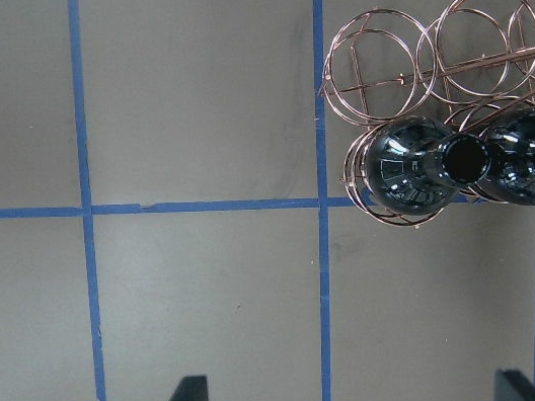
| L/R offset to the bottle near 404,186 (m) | right: 0.05 |
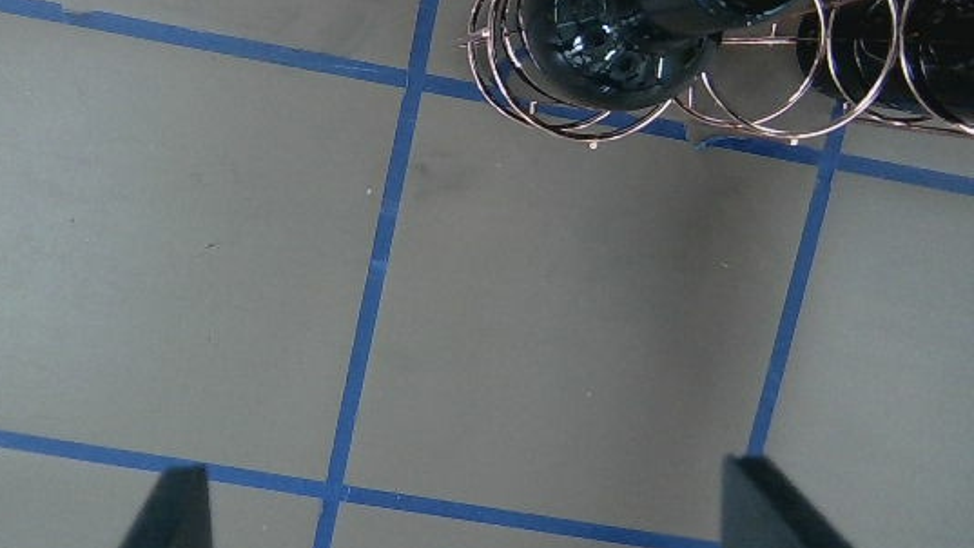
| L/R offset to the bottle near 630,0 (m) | right: 0.06 |
